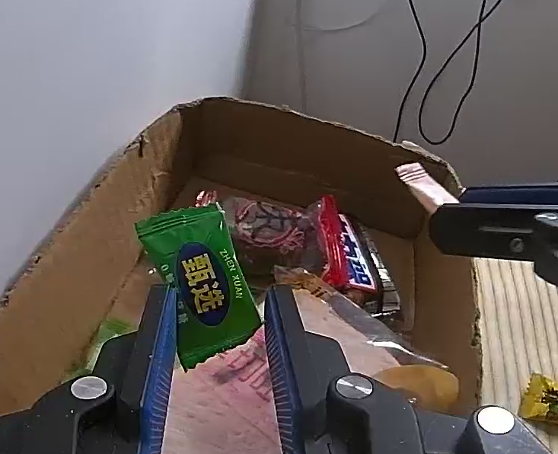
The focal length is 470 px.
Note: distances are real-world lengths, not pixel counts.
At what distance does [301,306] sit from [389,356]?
4.4 cm

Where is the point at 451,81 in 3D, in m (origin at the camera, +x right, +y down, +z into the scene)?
(0.246, -0.195, 0.603)

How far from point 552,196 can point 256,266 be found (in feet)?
0.46

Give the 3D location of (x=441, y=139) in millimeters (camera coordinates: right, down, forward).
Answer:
(244, -124, 663)

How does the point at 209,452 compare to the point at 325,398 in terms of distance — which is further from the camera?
the point at 209,452

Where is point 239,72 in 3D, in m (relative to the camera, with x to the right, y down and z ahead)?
(-0.046, -0.186, 0.546)

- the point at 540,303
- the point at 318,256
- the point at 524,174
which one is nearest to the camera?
the point at 318,256

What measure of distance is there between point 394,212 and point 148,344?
0.728 ft

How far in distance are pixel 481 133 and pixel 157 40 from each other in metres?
0.54

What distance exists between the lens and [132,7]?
0.21 metres

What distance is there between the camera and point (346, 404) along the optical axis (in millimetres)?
77

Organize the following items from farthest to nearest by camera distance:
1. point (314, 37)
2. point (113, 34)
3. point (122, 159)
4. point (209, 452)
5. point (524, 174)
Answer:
1. point (524, 174)
2. point (314, 37)
3. point (122, 159)
4. point (113, 34)
5. point (209, 452)

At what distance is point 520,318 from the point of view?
26.7 centimetres

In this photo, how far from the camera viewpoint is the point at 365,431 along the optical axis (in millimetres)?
72

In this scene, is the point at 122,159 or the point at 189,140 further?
the point at 189,140

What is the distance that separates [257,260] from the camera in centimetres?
23.0

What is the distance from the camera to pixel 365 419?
0.242 feet

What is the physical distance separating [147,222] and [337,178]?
17.5 cm

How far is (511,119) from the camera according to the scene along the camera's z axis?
2.020 ft

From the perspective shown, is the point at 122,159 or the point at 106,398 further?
the point at 122,159

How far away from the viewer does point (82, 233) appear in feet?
0.62

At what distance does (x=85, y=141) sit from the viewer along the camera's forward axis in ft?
0.65

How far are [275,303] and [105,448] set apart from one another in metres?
0.06
